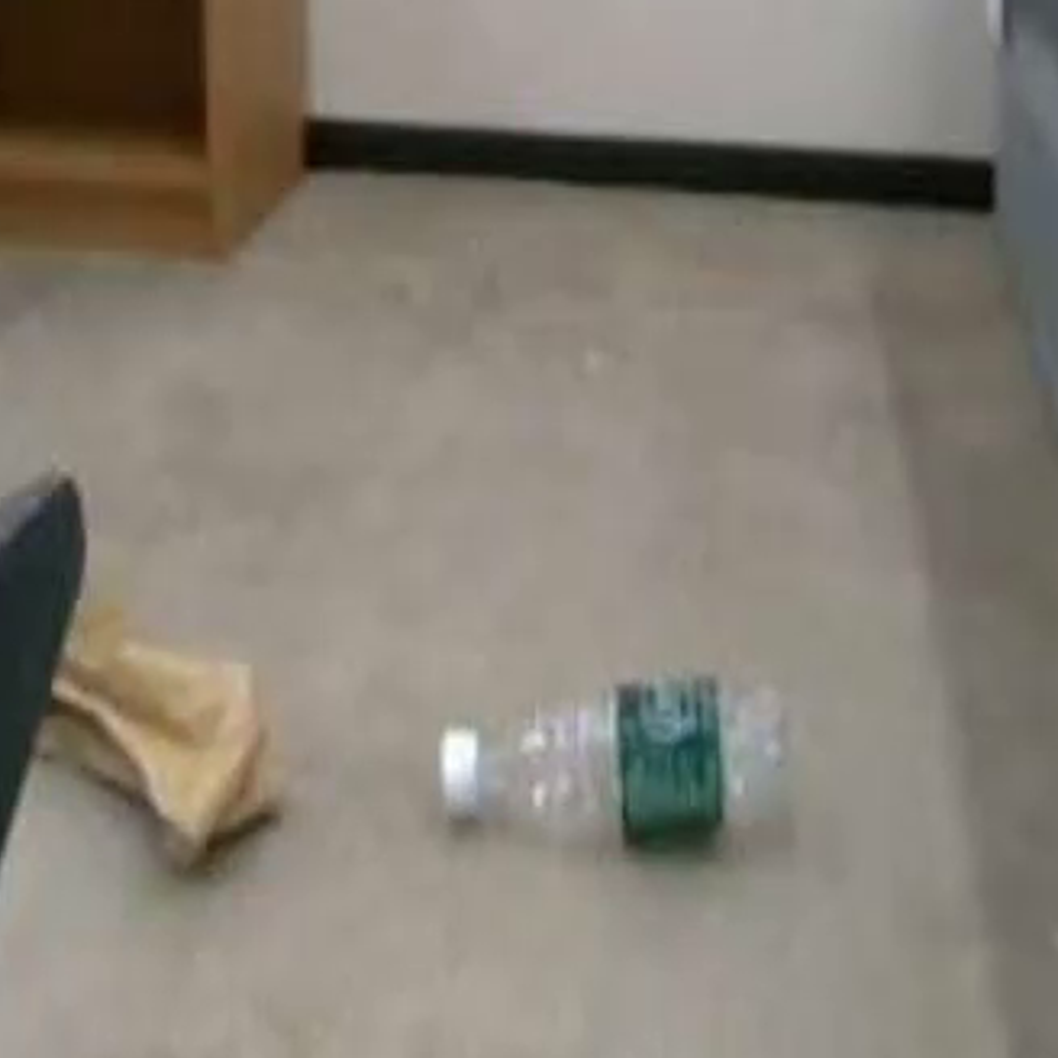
Question: Please estimate the real-world length of the bottle, taking its longest visible dimension. [cm] Leave out the unit.
Answer: 18.3

Question: Tell me how far into the scene the bottle sits, measured from the camera. [cm] Leave out the unit.
Answer: 81.0

